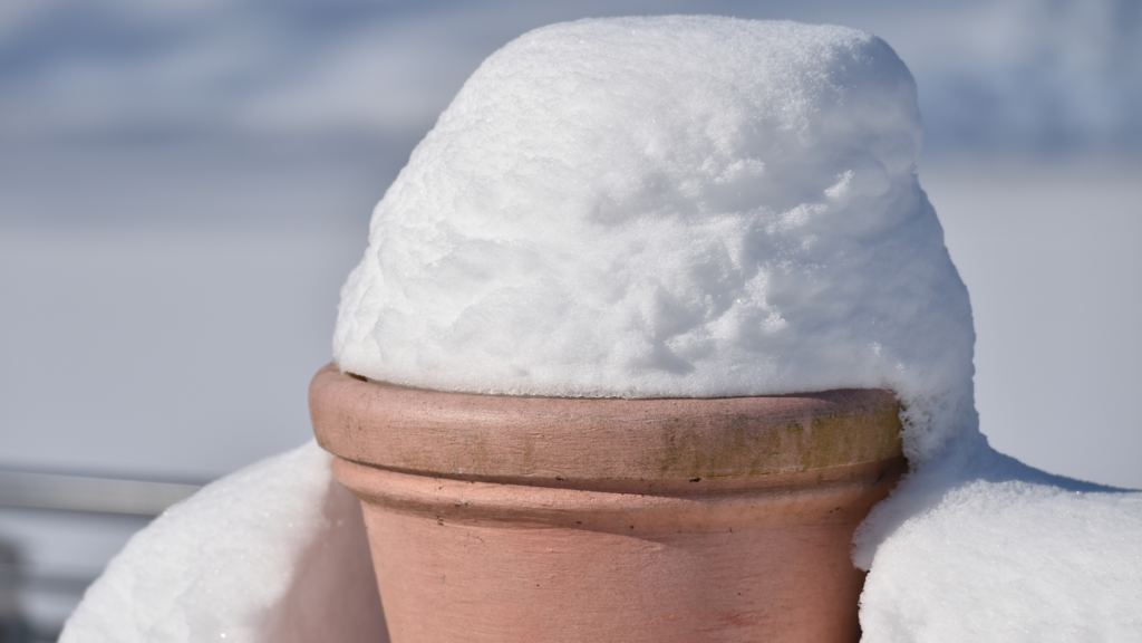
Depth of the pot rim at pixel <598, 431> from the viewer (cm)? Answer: 60.7 cm
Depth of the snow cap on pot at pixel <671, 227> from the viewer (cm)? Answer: 64.1 cm
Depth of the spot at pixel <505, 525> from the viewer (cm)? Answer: 64.5 cm
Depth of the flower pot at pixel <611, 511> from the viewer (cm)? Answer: 62.3 cm
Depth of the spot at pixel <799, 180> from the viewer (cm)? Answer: 65.9 cm
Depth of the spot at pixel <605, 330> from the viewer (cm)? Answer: 62.9 cm
